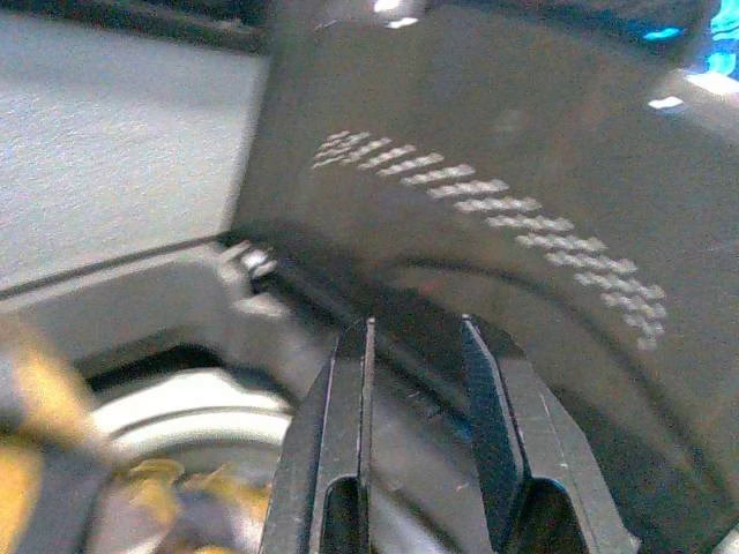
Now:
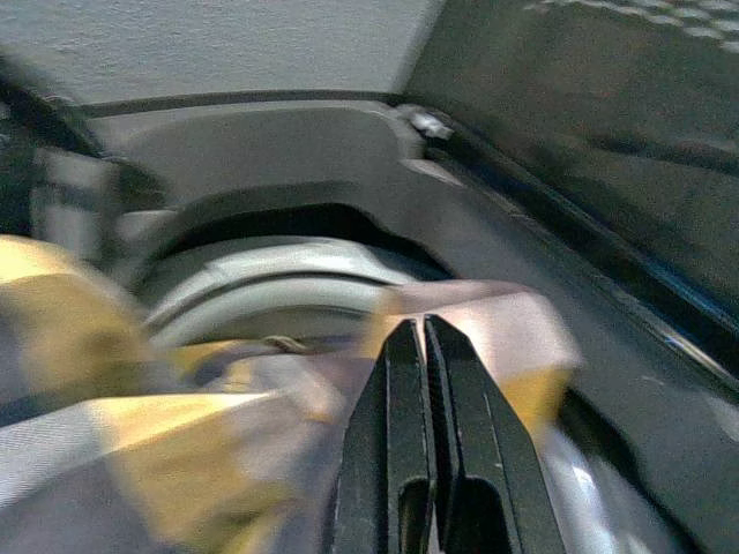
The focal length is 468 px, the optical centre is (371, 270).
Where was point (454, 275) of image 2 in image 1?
[299, 395]
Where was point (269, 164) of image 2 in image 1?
[97, 331]
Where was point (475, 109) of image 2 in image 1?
[294, 242]
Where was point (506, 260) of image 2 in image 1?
hidden
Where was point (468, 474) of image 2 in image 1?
on the gripper
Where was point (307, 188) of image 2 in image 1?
[147, 340]
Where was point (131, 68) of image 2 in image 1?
out of view
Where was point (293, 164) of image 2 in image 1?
[125, 324]
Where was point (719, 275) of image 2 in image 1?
hidden
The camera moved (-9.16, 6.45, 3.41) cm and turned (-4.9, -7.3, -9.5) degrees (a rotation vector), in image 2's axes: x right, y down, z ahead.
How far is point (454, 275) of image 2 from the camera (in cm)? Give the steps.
In image 1: (299, 395)
Lens distortion: small
With the camera's turn undone = (299, 395) rotated by (4.9, 7.3, 9.5) degrees = (344, 343)
Shift in x = 344 - 454 = -110 px
Pixels from centre = 344 - 371 = -27 px
Depth = (focal length * move right - pixels from centre * move ahead) / shift = (468 * (-9.16) - (-27) * 3.41) / (-110) = (-4286.88 - (-92.07)) / (-110) = -4194.81 / (-110) = 38.1 cm
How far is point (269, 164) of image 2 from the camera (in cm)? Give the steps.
In image 1: (97, 331)
Lens distortion: small
With the camera's turn undone = (97, 331) rotated by (4.9, 7.3, 9.5) degrees = (170, 250)
Shift in x = 170 - 269 = -99 px
Pixels from centre = 170 - 371 = -201 px
Depth = (focal length * move right - pixels from centre * move ahead) / shift = (468 * (-9.16) - (-201) * 3.41) / (-99) = (-4286.88 - (-685.41)) / (-99) = -3601.47 / (-99) = 36.4 cm
